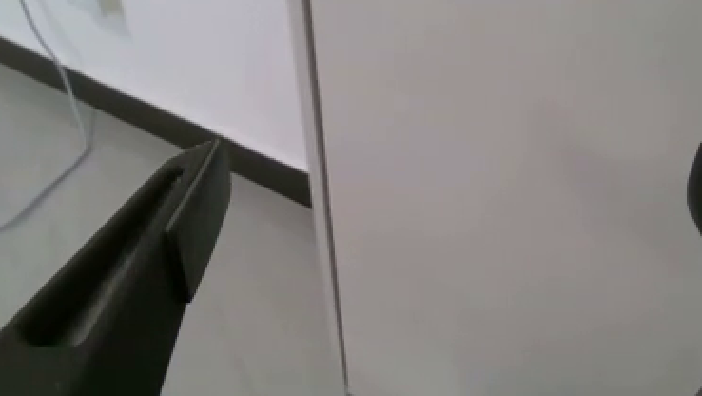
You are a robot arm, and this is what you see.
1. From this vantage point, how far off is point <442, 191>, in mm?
approx. 364 millimetres
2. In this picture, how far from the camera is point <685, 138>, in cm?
approx. 25.6 centimetres
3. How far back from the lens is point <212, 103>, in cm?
approx. 97.0 centimetres
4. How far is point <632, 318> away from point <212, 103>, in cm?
approx. 75.4 centimetres
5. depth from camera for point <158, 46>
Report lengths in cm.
approx. 94.9 centimetres
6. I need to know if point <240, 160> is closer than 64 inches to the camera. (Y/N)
Y
